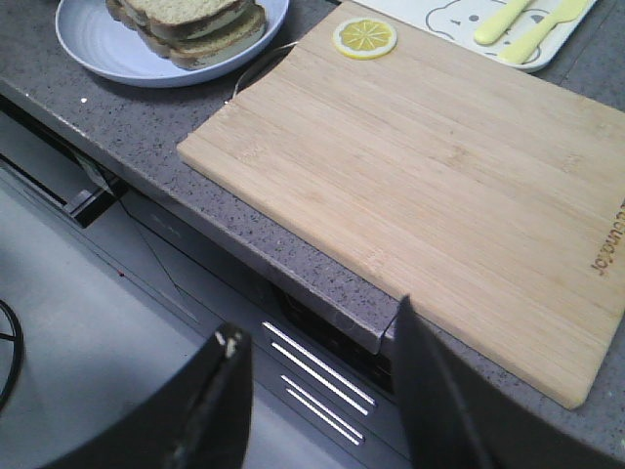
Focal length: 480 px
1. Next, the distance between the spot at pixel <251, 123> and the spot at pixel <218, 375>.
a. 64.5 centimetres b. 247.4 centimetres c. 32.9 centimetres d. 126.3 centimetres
c.
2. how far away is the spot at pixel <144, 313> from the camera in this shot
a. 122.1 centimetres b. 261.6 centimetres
a.
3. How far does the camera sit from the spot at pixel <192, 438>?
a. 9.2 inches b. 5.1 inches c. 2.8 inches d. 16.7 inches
c.
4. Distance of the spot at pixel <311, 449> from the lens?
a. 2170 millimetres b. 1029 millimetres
b.
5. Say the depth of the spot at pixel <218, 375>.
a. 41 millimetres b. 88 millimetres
b.
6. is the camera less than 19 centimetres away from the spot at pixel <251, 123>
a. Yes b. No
b.
